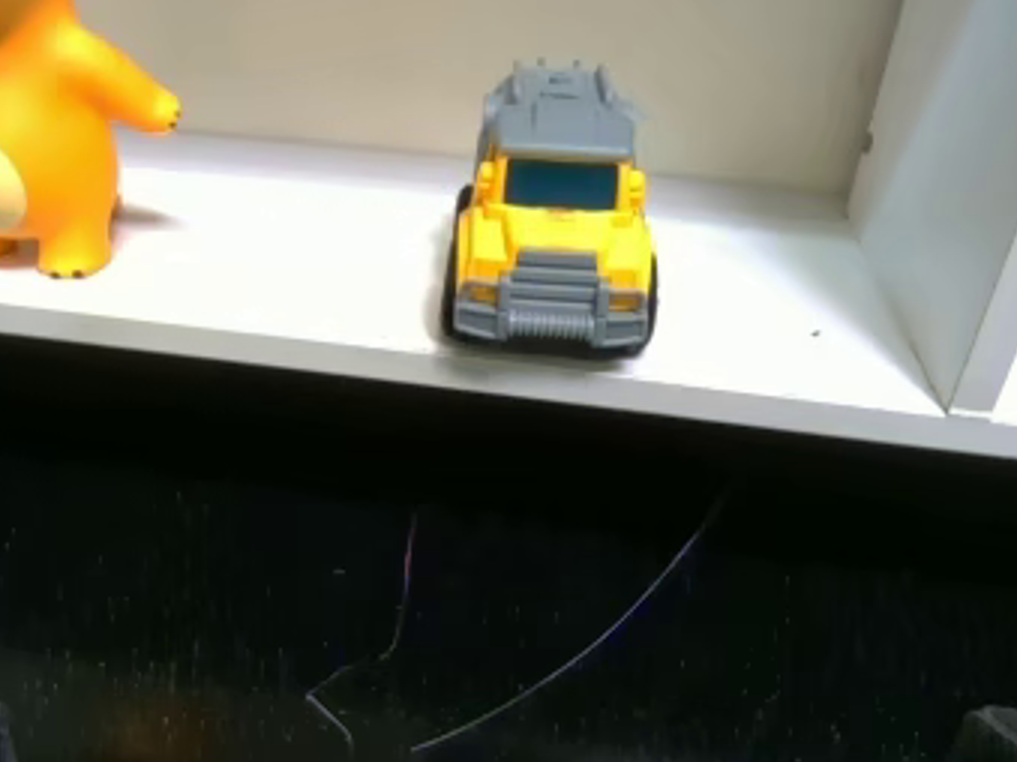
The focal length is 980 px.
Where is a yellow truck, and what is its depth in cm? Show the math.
Location: (550, 283)
Opposite edges: (461, 198), (643, 216)
Span in the image = √((643 − 461)² + (216 − 198)²) = 183 px
True span ≈ 5.3 cm
Distance from the camera = focal length × true span ÷ span in the image = 980 × 5.3 ÷ 183 = 28.4 cm
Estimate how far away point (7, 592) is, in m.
0.343
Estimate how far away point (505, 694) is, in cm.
31.2
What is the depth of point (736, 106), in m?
0.430
